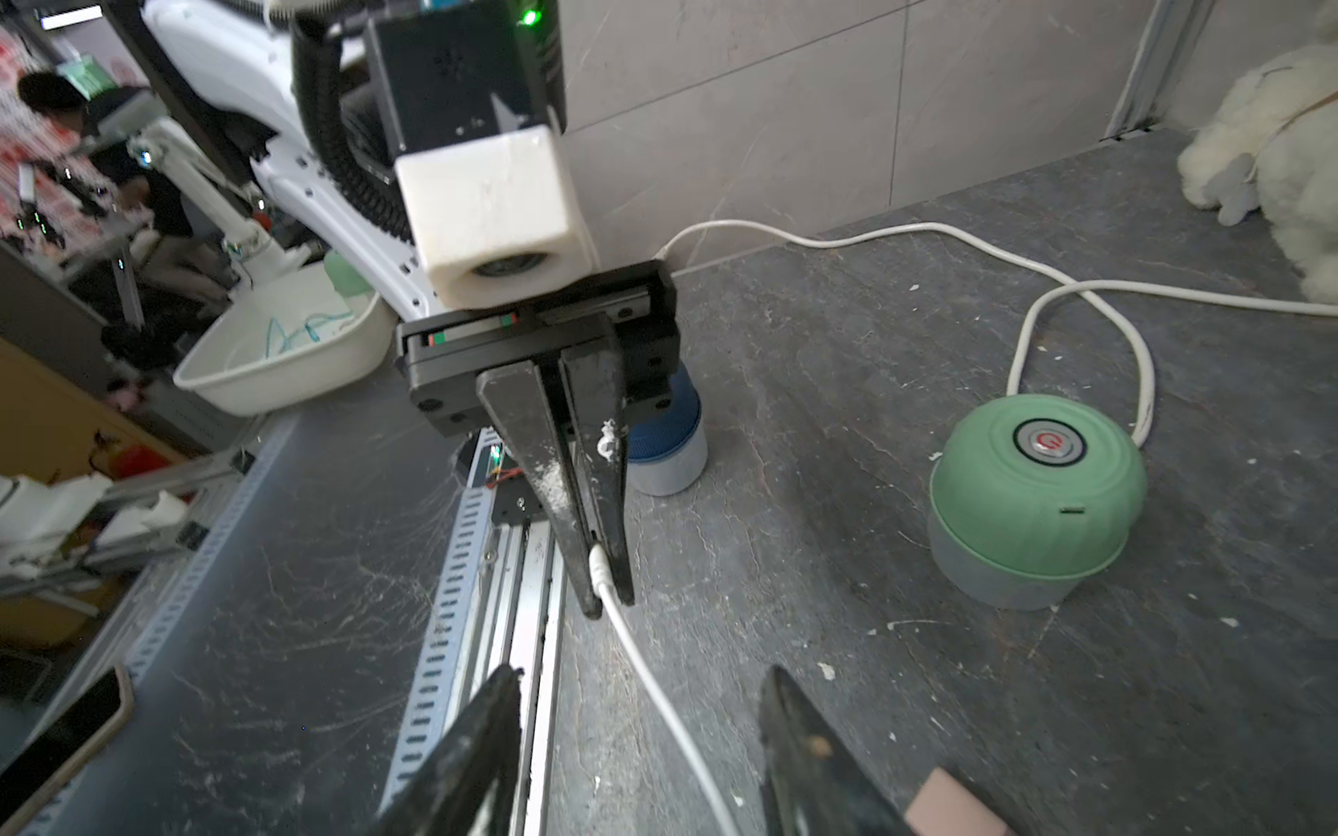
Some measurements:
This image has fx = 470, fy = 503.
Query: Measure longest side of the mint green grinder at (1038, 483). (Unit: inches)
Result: 4.8
